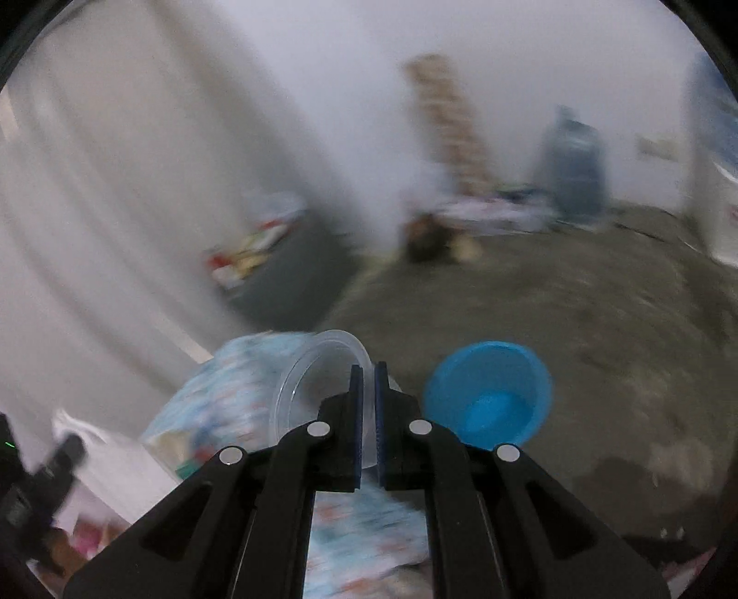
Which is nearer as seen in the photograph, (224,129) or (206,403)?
(206,403)

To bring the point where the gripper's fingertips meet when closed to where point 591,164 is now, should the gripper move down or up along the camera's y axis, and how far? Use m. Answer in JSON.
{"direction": "up", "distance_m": 0.539}

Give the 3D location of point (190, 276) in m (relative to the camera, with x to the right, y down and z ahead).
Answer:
(-0.809, -0.127, 1.122)

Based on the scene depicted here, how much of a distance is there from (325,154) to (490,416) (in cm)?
113.2

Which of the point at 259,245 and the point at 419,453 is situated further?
the point at 259,245

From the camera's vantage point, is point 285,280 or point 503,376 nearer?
point 503,376

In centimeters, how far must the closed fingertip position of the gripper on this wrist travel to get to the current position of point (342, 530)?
28.2

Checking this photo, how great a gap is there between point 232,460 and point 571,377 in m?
0.808

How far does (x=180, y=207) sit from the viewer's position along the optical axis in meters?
1.089

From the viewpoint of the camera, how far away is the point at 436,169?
1.265m

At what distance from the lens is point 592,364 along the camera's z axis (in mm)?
576

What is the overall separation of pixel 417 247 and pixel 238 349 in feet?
2.817

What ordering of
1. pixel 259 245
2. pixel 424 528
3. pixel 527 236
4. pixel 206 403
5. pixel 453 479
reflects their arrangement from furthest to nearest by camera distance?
pixel 259 245 → pixel 527 236 → pixel 206 403 → pixel 424 528 → pixel 453 479

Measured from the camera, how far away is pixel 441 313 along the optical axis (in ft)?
3.314

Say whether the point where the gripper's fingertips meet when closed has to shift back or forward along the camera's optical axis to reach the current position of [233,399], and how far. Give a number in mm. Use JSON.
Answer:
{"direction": "forward", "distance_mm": 327}

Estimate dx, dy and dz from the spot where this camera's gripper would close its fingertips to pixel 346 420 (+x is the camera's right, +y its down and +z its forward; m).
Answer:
(-0.007, 0.001, -0.043)

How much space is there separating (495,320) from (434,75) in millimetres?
982

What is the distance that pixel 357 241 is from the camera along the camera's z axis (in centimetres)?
149.0

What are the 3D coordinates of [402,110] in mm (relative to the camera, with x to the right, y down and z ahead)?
(193, -1018, 1231)

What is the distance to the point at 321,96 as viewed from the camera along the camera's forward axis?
3.173ft

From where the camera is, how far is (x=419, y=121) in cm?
126.6

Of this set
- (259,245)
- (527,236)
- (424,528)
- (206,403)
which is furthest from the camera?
(259,245)

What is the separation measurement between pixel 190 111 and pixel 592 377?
1.893 meters

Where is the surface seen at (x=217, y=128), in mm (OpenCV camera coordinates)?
(-742, -874, 1068)

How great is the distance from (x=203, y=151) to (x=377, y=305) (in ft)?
3.746

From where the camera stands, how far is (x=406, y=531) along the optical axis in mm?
304

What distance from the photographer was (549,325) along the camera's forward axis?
0.734 meters
